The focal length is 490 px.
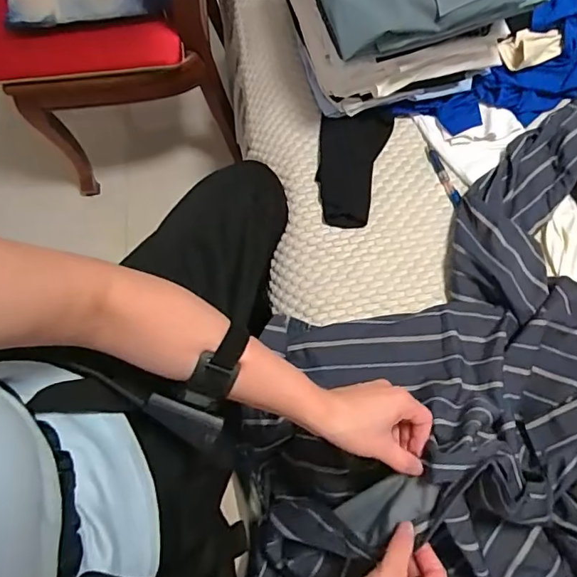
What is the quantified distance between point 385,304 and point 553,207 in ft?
0.940

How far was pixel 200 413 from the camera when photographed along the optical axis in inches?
17.53

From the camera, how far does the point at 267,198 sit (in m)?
0.692

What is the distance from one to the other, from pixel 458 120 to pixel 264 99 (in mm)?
333

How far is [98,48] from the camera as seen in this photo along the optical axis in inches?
35.34

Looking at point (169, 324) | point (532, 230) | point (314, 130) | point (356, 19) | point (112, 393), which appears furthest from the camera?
point (314, 130)

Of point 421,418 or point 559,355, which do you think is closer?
point 421,418

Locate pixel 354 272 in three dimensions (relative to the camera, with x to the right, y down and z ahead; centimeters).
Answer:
(9.7, -2.6, 70.0)

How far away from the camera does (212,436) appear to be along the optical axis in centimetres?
44.6

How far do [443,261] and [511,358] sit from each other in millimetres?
164

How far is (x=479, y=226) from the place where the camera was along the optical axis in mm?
663

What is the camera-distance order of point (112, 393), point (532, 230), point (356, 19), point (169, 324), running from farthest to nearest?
1. point (532, 230)
2. point (356, 19)
3. point (112, 393)
4. point (169, 324)

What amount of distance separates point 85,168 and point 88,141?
0.217m

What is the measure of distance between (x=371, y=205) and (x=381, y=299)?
143 millimetres

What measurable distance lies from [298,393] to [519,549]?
0.322m

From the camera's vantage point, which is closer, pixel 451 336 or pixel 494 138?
pixel 451 336

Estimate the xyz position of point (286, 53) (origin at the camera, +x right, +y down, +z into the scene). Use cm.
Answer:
(-0.3, -41.8, 82.6)

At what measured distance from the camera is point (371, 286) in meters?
0.692

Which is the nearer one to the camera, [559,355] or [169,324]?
[169,324]

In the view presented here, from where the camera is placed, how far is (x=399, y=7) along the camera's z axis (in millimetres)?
573

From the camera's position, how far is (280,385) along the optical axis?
1.438 ft

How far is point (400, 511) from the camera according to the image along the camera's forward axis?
1.623 feet

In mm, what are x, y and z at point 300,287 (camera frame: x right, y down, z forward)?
(20, -4, 714)
